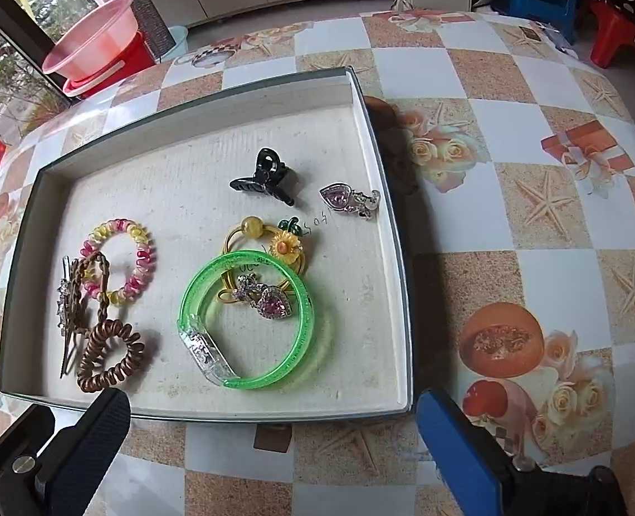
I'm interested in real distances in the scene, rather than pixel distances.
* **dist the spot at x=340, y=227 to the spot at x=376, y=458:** 0.129 m.
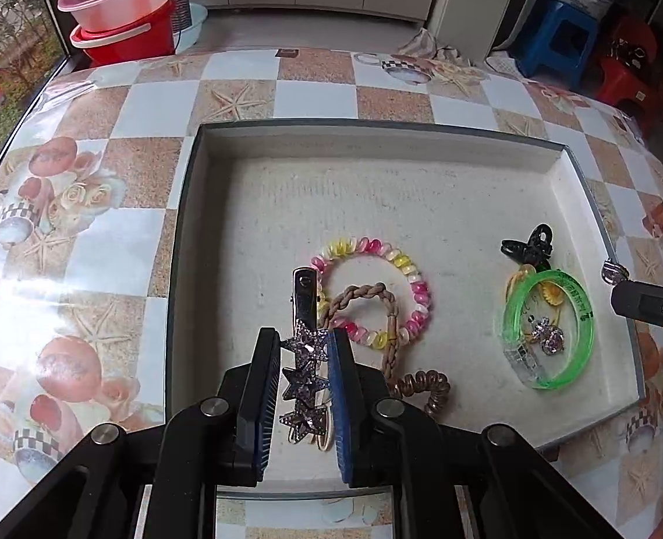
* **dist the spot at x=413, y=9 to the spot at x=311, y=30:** 0.459 m.
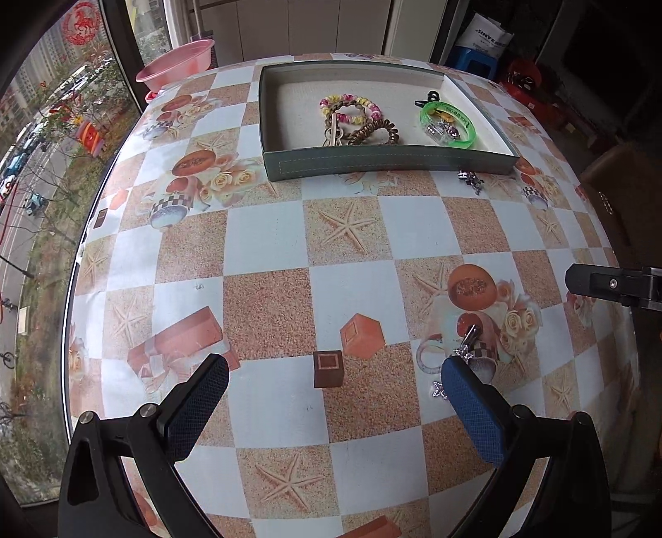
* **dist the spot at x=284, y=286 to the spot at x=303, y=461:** 0.128 m.
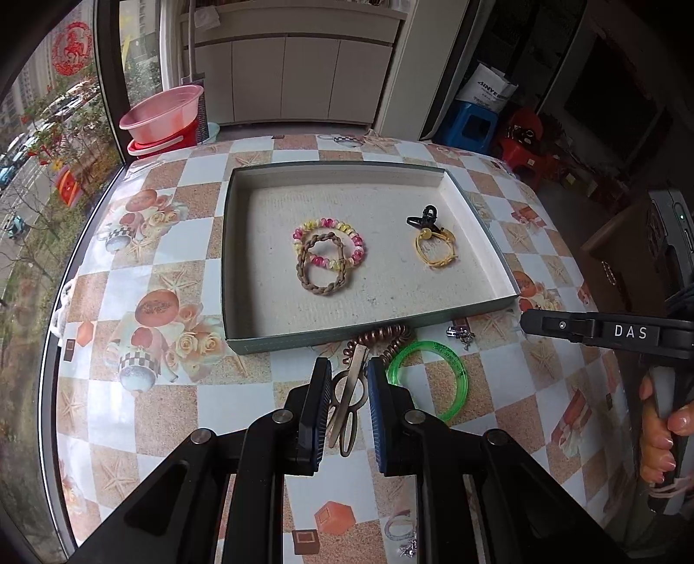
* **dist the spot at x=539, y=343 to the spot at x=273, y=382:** 0.301 m.
